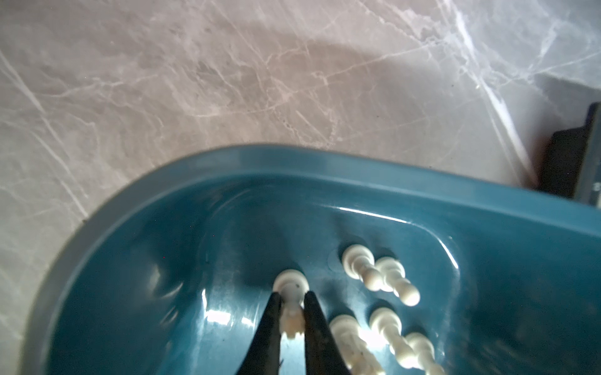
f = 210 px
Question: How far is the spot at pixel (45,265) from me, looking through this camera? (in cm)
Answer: 10.5

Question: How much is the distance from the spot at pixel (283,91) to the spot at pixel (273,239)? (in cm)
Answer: 7.0

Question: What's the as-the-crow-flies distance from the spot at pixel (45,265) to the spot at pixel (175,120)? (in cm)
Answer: 9.5

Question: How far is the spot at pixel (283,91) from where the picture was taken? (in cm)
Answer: 10.5

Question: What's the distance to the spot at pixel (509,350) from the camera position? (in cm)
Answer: 9.0

